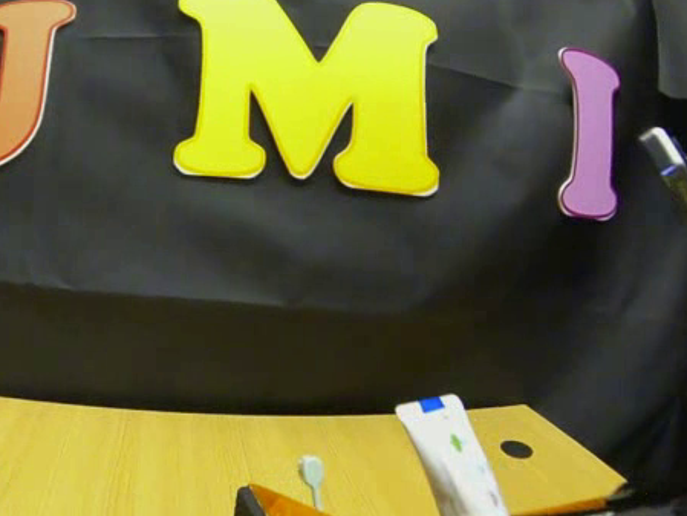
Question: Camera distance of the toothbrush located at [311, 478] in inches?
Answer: 18.3

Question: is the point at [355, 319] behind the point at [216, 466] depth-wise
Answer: yes

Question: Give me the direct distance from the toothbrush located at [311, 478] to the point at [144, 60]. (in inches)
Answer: 22.4

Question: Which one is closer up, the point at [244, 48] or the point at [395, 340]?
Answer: point at [244, 48]

